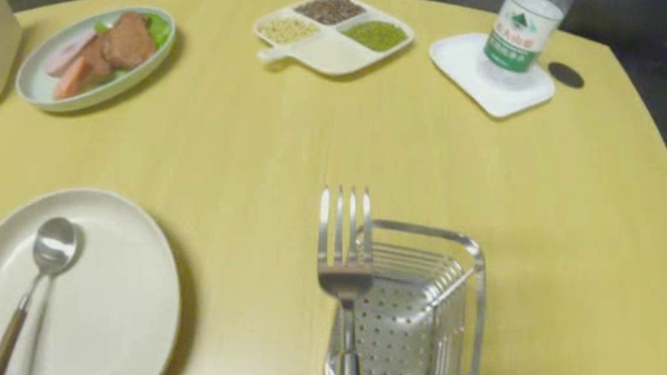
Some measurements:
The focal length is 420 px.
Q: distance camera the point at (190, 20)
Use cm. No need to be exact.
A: About 53cm.
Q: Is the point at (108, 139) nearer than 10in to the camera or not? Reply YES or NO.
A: NO
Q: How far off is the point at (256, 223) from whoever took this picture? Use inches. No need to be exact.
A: Around 14in.
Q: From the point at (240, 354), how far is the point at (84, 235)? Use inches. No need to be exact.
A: It's about 7in.
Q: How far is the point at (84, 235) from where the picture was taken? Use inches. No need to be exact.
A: The depth is 13in.
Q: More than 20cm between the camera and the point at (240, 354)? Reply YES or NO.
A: YES
